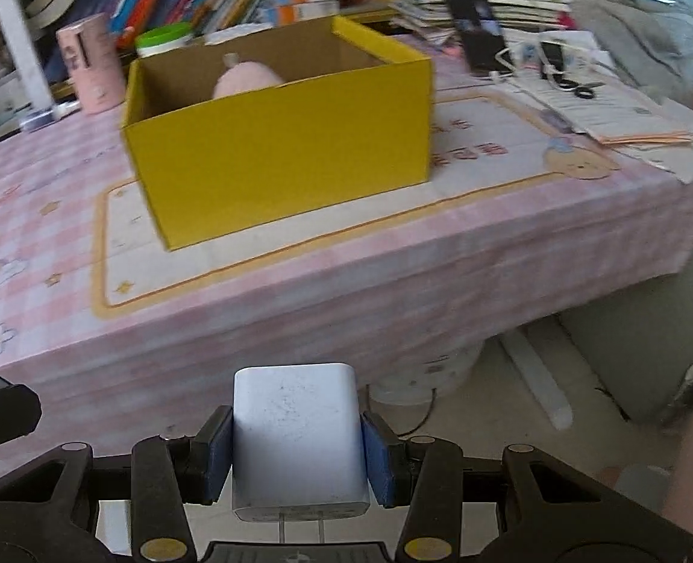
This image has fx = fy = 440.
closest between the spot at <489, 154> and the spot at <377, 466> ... the spot at <377, 466>
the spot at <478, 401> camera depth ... 1.067 metres
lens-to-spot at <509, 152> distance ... 0.447 metres
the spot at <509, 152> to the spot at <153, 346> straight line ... 0.394 metres
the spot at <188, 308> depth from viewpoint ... 0.311 metres
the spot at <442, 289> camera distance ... 0.395 metres
